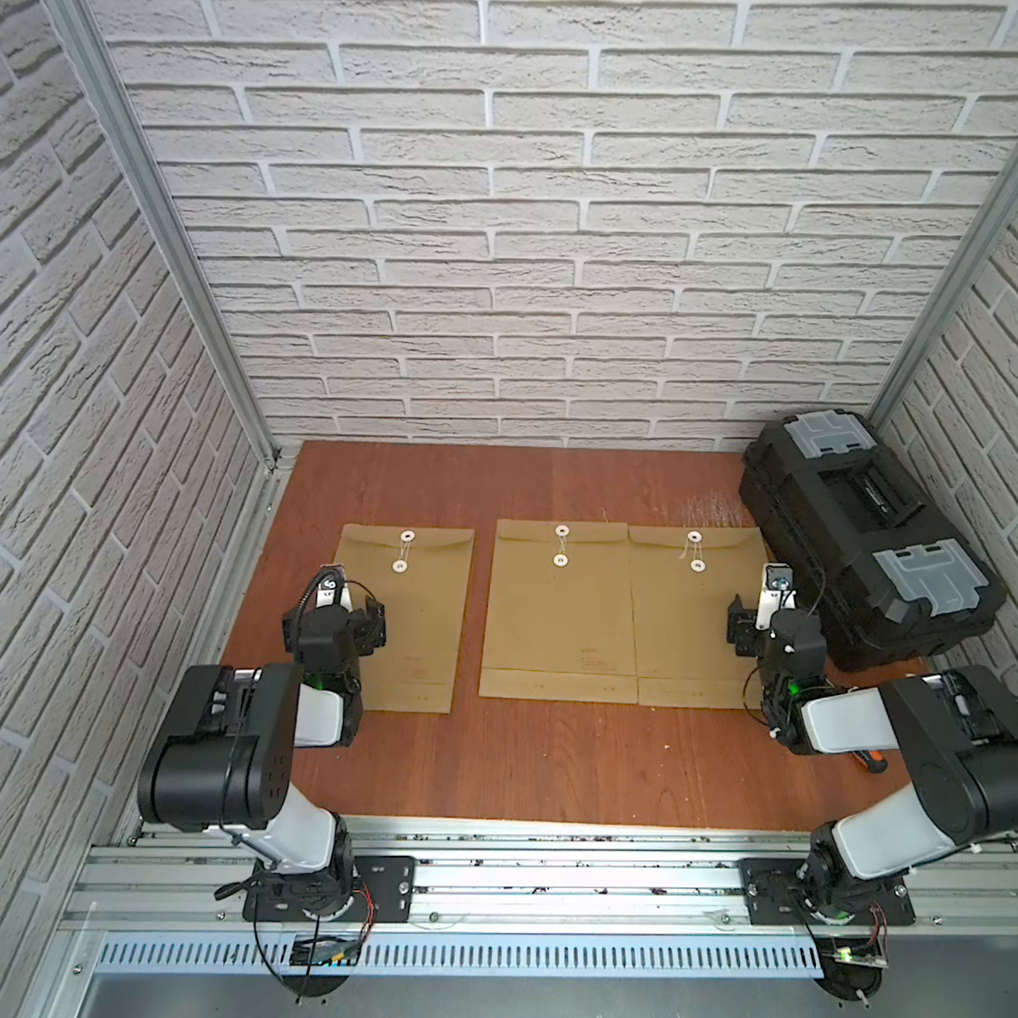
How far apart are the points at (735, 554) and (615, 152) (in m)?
0.661
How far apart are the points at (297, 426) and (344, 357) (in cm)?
21.4
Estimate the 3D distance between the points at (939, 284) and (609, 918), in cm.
105.0
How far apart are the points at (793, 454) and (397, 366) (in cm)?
70.4
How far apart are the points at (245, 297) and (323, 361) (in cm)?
16.0
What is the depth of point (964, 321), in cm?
96.7
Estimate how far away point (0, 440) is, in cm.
62.9
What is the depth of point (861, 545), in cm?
88.7
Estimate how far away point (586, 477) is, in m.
1.210
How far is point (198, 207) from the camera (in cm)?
90.2
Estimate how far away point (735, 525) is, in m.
1.134
